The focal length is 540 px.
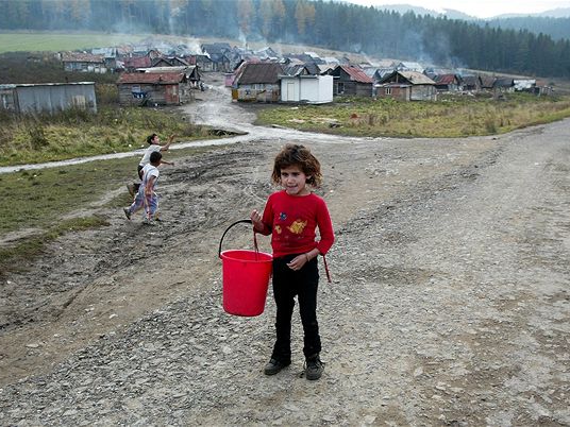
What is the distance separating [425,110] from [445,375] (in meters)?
45.2

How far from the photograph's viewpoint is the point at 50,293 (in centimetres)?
646

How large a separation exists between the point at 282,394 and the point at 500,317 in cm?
247

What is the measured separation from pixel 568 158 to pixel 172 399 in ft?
53.6

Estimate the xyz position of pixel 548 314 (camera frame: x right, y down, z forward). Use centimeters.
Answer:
(254, 98, 524)

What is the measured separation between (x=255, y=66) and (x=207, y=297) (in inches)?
2126

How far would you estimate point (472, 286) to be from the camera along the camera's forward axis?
604 centimetres

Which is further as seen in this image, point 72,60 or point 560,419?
point 72,60

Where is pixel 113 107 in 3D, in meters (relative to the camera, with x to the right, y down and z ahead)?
(-12.97, -7.99, 40.71)

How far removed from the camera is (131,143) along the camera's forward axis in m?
21.9

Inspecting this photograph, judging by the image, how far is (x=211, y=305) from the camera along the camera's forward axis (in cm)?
564

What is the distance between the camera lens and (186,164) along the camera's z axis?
54.3 ft

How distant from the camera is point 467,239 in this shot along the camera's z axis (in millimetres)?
7951

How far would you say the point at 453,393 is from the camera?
391cm

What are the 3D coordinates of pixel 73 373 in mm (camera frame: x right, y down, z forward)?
(-1727, 1309, 4408)

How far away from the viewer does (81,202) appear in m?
10.9

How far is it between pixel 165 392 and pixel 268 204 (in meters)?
1.60

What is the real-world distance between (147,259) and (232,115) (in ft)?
113

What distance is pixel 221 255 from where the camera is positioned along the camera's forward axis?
13.9 ft

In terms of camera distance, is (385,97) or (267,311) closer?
(267,311)

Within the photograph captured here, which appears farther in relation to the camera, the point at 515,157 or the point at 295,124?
the point at 295,124

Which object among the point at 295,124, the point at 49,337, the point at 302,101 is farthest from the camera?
the point at 302,101

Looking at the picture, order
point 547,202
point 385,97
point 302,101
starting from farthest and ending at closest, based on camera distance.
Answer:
1. point 385,97
2. point 302,101
3. point 547,202
